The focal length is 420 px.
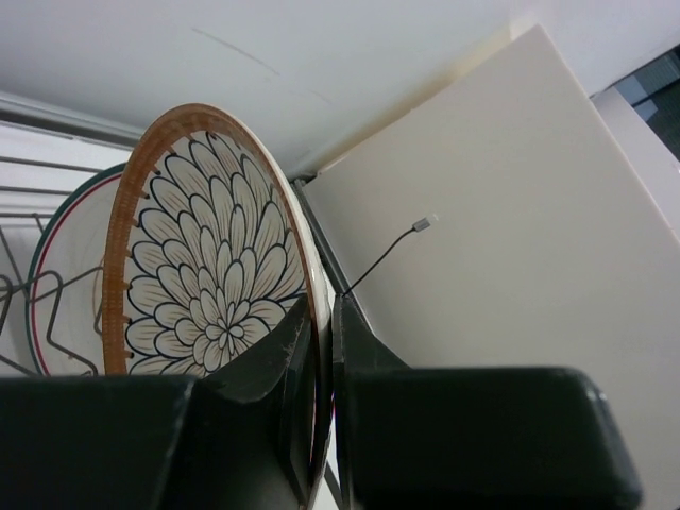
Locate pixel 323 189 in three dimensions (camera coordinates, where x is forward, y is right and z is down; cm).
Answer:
(103.6, -5.2, -16.4)

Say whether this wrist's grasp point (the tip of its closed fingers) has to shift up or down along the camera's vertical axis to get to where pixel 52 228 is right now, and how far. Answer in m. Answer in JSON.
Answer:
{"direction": "up", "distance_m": 0.039}

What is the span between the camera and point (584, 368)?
31.51 inches

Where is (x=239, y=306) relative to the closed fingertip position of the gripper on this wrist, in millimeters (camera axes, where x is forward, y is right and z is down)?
(40, -41, 5)

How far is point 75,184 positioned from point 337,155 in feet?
2.302

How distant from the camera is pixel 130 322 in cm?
22.8

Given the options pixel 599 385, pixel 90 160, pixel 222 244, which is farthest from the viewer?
pixel 599 385

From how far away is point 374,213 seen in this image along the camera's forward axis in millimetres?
987

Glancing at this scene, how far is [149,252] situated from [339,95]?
63.5cm

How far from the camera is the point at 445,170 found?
2.969 feet

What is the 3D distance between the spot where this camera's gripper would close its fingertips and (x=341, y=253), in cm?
87.7

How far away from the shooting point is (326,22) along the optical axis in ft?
1.896

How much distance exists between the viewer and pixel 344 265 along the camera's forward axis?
1.023 meters

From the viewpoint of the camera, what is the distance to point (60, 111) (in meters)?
0.450

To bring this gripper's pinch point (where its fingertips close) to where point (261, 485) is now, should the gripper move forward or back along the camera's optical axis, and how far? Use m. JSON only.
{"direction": "back", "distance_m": 0.089}

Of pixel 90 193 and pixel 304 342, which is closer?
pixel 304 342

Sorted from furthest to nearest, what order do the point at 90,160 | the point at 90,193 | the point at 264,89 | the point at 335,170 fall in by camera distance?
the point at 335,170
the point at 264,89
the point at 90,160
the point at 90,193

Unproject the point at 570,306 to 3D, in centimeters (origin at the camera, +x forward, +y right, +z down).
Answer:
(80.4, 43.9, 9.9)

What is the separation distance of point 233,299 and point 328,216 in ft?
2.792

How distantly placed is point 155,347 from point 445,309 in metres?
0.775

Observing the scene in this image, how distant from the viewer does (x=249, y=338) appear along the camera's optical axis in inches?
7.23

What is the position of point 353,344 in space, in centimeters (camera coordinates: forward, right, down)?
(9.7, 0.2, 2.1)

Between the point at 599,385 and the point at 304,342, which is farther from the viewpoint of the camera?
the point at 599,385

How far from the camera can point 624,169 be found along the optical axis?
0.749 metres

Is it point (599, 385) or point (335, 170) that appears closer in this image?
point (599, 385)

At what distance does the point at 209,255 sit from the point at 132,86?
0.423 m

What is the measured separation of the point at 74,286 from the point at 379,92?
27.06 inches
